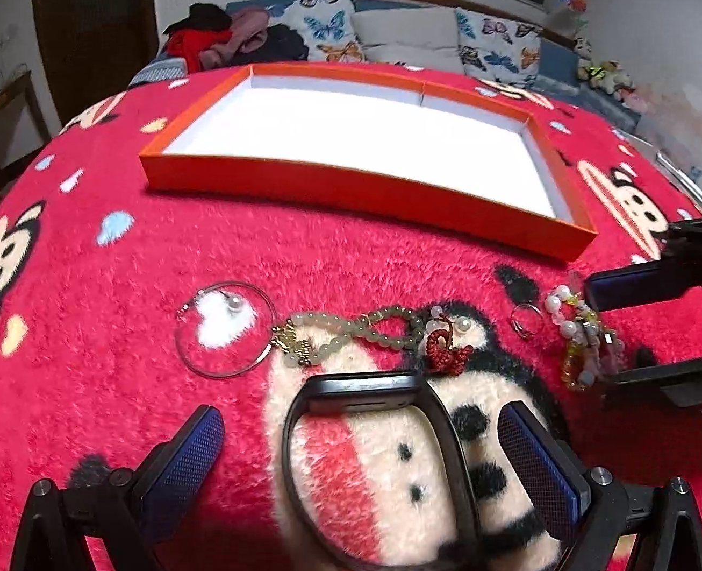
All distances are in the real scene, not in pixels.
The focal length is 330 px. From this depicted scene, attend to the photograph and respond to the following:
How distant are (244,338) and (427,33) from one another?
6.577ft

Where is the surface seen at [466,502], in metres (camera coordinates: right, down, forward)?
(0.050, 0.093, 0.114)

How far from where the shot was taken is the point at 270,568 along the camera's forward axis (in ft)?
0.31

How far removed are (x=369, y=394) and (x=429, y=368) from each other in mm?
42

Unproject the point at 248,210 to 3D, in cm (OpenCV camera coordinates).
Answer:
(-7.0, -5.2, 21.5)

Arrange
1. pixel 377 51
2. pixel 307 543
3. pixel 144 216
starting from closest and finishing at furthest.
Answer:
1. pixel 307 543
2. pixel 144 216
3. pixel 377 51

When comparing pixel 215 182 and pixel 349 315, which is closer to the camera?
pixel 349 315

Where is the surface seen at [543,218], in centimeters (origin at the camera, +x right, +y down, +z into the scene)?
(12.4, -4.5, 18.5)

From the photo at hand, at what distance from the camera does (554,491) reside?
0.06 meters

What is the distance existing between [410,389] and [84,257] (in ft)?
0.78

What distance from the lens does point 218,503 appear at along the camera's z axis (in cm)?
11.0

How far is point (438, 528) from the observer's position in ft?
0.36

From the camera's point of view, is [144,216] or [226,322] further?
[144,216]

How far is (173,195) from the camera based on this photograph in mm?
223

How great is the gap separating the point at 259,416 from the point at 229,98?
32.6 cm

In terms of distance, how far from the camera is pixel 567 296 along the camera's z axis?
0.615ft

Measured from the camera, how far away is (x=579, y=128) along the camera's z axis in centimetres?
41.2

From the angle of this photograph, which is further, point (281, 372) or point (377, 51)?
point (377, 51)

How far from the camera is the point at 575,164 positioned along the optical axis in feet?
1.05

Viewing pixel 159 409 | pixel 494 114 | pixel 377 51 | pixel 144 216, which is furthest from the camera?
pixel 377 51

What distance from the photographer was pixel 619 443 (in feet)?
0.42

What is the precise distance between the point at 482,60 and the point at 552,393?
6.946 ft
